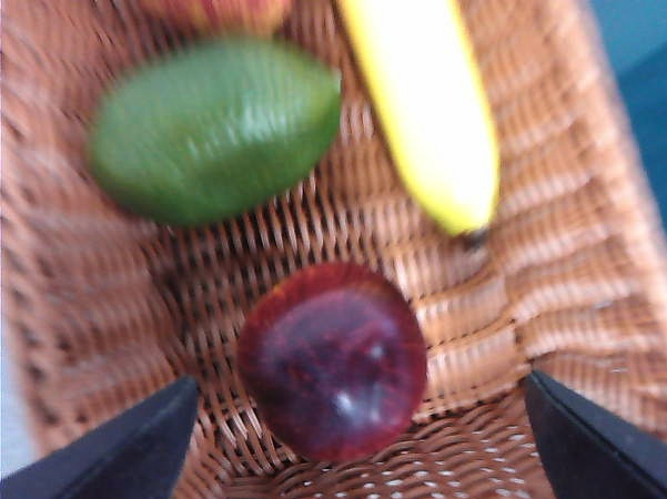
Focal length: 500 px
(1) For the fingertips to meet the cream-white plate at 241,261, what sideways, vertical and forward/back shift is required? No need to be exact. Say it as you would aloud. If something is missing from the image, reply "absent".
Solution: absent
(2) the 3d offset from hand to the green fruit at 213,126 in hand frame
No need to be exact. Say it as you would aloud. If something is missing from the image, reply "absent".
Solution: Forty-seven millimetres left; fifty-seven millimetres up; fifty-six millimetres forward.
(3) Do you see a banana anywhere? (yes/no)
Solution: Yes.
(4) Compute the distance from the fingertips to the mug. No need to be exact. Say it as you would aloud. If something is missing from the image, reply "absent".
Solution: absent
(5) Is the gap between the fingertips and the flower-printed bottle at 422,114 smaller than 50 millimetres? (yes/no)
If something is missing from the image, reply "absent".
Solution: absent
